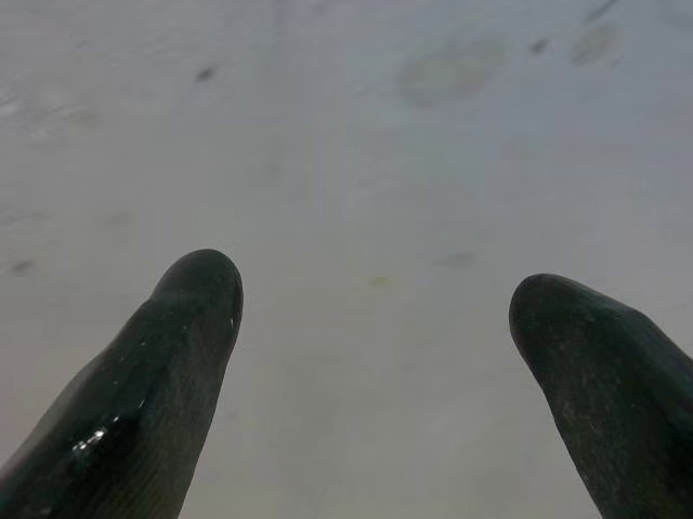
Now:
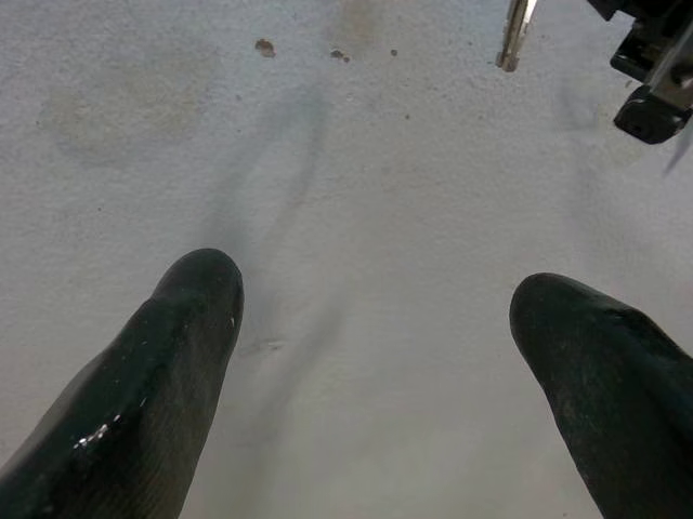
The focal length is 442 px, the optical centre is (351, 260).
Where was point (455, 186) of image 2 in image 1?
[628, 161]
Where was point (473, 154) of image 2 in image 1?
[648, 139]
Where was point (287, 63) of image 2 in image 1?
[553, 55]
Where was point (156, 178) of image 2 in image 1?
[449, 116]
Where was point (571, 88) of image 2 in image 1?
out of view
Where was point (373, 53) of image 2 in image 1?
[605, 58]
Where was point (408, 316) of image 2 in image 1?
[564, 259]
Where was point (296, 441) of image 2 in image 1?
[447, 350]
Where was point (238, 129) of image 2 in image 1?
[509, 93]
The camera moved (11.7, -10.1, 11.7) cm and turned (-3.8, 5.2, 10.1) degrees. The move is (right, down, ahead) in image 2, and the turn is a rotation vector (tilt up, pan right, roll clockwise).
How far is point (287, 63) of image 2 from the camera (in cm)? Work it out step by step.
Same point in image 1: (553, 55)
Lens distortion: small
Corrected for the turn = (553, 55) rotated by (3.8, -5.2, -10.1) degrees = (472, -3)
Shift in x = 472 - 287 = 185 px
Pixels from centre = 472 - 351 = 121 px
Depth = (focal length · move right - pixels from centre · move ahead) / shift = (442 · 11.7 - 121 · 11.7) / 185 = (5171.4 - 1415.7) / 185 = 3755.7 / 185 = 20.3 cm
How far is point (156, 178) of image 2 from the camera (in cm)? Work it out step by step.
Same point in image 1: (449, 116)
Lens distortion: small
Corrected for the turn = (449, 116) rotated by (3.8, -5.2, -10.1) degrees = (380, 73)
Shift in x = 380 - 156 = 224 px
Pixels from centre = 380 - 351 = 29 px
Depth = (focal length · move right - pixels from centre · move ahead) / shift = (442 · 11.7 - 29 · 11.7) / 224 = (5171.4 - 339.3) / 224 = 4832.1 / 224 = 21.6 cm
